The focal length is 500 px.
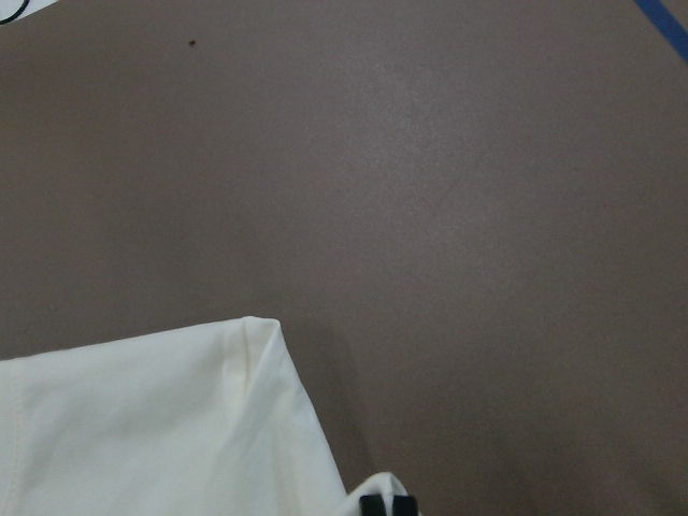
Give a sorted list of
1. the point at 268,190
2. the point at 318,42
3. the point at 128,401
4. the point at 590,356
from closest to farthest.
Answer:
the point at 590,356 < the point at 128,401 < the point at 268,190 < the point at 318,42

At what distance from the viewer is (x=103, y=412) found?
22.0 centimetres

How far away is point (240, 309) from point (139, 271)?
0.184ft

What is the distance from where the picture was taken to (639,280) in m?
0.204

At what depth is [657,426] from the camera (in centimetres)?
18.5

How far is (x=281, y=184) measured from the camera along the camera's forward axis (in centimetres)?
24.4

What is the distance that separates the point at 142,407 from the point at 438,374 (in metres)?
0.129

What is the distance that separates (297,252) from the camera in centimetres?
23.1

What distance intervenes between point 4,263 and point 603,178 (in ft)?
0.961

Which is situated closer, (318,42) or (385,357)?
(385,357)

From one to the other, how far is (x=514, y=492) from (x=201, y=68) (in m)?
0.256

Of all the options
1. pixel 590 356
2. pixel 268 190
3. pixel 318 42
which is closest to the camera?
pixel 590 356

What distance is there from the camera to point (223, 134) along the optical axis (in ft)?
0.848

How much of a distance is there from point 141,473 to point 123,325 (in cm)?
6.6

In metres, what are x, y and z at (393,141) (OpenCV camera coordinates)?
(0.024, -0.056, 0.242)

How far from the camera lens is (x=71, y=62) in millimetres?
291

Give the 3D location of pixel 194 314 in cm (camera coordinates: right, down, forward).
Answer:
(-7.0, 2.7, 22.9)

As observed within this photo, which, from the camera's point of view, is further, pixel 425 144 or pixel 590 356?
pixel 425 144

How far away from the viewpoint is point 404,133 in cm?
24.2

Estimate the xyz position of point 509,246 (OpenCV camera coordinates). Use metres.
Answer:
(0.071, -0.004, 0.217)

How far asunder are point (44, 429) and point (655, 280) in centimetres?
27.1

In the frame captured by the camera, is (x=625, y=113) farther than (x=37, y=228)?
No

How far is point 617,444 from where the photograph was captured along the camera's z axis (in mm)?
186
